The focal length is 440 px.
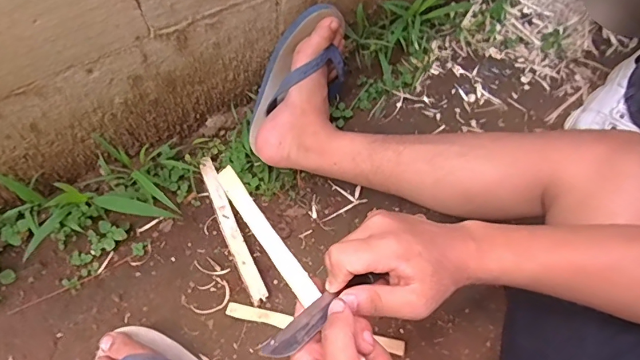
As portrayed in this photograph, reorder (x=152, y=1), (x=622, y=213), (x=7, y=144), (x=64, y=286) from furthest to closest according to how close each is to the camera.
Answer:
(x=64, y=286) > (x=7, y=144) > (x=152, y=1) > (x=622, y=213)

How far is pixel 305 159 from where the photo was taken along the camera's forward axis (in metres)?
0.598

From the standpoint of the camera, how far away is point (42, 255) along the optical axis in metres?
0.618

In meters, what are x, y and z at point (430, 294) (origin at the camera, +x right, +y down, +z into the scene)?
(0.081, 0.083, 0.322)

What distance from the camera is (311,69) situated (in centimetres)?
59.2

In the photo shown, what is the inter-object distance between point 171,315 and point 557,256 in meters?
0.476

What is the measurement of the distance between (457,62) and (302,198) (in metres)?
0.337

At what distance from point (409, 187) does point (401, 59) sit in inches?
10.53

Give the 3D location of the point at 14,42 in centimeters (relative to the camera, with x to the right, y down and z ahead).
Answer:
(-29.0, -13.0, 41.8)

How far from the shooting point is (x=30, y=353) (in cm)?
57.3

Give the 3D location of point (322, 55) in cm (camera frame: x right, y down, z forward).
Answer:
(0.3, -16.7, 59.1)

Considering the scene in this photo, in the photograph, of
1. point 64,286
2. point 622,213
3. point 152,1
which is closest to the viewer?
point 622,213

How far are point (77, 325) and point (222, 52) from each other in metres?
0.410

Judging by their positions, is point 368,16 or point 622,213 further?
point 368,16

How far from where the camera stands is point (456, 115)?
68.9 centimetres

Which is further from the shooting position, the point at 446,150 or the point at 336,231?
the point at 336,231

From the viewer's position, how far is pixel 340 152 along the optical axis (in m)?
0.574

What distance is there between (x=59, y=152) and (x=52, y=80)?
0.129 meters

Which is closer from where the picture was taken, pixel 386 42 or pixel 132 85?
pixel 132 85

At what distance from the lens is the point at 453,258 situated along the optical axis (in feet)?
1.113

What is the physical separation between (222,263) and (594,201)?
1.518 ft

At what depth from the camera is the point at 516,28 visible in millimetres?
751

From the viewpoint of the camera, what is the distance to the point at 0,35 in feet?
1.328
